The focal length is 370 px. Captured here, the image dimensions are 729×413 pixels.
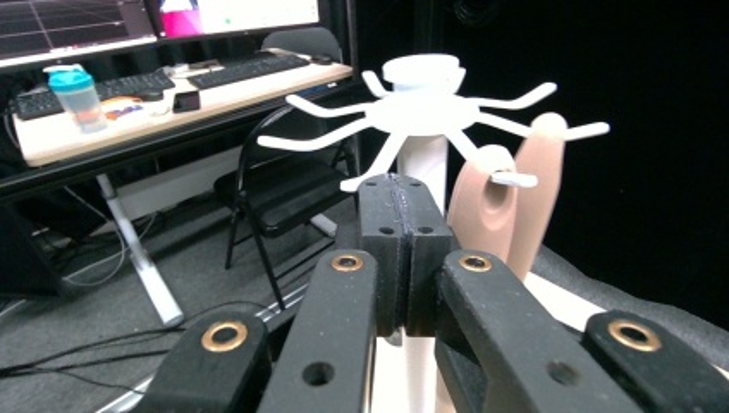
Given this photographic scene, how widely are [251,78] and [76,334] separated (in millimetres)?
1137

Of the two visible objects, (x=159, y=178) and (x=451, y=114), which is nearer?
(x=451, y=114)

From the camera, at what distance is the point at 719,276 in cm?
108.8

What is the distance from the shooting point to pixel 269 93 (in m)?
1.22

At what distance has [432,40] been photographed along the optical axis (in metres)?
1.36

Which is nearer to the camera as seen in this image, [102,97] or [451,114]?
[451,114]

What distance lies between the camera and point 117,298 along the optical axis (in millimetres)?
1494

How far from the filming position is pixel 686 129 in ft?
3.23

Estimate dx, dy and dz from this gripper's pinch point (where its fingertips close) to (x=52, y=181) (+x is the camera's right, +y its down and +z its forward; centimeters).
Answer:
(-68.3, -5.7, 68.7)

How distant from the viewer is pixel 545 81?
1.21 meters

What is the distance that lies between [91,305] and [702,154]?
2.11 m

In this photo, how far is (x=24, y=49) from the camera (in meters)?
1.09

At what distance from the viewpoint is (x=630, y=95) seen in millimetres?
1044

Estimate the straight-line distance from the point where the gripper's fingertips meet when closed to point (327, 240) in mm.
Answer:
1649

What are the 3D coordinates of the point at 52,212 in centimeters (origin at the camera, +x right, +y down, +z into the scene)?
(-138.7, 2.5, 164.5)

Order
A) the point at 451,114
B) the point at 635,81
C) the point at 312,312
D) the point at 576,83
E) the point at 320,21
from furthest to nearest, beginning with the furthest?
the point at 320,21 → the point at 576,83 → the point at 635,81 → the point at 451,114 → the point at 312,312

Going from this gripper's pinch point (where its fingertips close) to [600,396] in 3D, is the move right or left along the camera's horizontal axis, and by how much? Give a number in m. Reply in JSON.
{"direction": "right", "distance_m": 0.020}

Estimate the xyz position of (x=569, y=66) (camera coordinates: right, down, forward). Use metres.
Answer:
(0.626, -0.428, 1.128)

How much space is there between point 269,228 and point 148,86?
648 millimetres

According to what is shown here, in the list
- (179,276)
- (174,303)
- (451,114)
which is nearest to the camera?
(451,114)

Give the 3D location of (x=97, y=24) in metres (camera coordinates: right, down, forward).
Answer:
(-0.855, -0.582, 1.184)

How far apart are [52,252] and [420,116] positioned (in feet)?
7.27

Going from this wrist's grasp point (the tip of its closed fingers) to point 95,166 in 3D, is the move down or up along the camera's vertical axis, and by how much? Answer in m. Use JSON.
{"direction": "up", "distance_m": 0.095}

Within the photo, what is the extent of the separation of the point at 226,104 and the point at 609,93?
3.739ft

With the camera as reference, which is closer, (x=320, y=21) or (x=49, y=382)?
(x=49, y=382)

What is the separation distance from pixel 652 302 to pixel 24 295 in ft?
7.42

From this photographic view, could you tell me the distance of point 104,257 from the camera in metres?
1.71
